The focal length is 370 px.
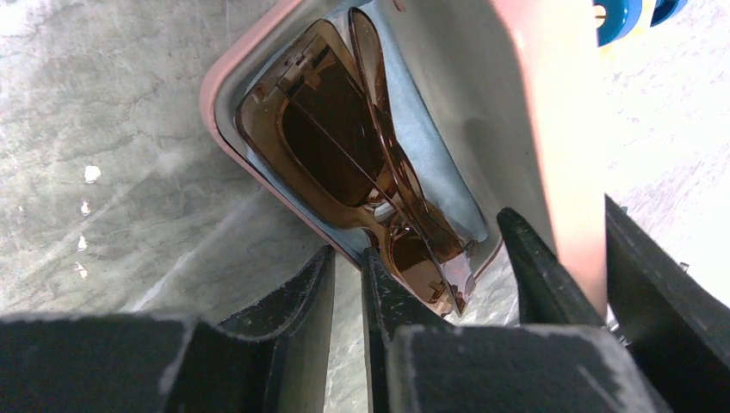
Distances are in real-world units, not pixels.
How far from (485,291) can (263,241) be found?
0.168 meters

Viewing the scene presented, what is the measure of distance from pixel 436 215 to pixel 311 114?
0.060 metres

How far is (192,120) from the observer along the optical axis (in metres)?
0.106

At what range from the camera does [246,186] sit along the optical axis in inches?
4.86

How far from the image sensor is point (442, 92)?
0.119m

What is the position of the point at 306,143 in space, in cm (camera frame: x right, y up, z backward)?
(-1.8, 2.1, -11.7)

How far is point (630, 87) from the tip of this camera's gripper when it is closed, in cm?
24.0

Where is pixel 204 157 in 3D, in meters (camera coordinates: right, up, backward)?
(-0.048, 0.015, -0.112)

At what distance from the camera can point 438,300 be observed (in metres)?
0.153

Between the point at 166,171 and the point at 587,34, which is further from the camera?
the point at 166,171

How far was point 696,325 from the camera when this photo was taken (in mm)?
83

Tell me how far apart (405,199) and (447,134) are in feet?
0.089

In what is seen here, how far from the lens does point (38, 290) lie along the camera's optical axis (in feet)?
0.330

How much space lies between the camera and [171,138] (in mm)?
105

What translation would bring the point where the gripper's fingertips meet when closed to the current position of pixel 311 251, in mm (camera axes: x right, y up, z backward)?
(-15, 0, -1)

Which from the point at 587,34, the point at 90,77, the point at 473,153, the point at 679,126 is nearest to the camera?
the point at 587,34

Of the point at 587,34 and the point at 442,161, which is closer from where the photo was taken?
the point at 587,34

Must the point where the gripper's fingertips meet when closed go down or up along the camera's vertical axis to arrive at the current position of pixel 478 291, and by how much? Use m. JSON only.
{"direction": "down", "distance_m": 0.036}

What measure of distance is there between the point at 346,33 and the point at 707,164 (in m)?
0.542

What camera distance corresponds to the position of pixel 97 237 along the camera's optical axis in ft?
0.341

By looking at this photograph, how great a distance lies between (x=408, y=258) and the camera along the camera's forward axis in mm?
144

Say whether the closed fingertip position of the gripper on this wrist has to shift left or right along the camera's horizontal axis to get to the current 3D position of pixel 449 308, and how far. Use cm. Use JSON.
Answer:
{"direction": "right", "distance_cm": 4.2}

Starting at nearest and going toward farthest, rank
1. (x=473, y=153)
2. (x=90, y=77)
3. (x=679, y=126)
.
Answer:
1. (x=90, y=77)
2. (x=473, y=153)
3. (x=679, y=126)

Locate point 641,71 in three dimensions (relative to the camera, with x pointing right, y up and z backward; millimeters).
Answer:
(192, 95, -254)

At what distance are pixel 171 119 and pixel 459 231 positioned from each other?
4.22 inches

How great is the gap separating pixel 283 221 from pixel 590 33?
0.106 m
